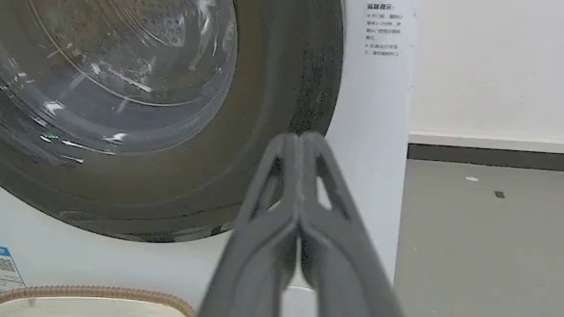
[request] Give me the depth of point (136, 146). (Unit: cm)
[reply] 53.2
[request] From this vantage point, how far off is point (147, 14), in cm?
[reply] 48.1
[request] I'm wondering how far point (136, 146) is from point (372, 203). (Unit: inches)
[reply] 10.5
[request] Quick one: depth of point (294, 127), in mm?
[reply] 408
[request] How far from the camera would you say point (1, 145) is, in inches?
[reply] 20.5
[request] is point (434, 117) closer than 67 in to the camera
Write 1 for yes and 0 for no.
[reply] 1
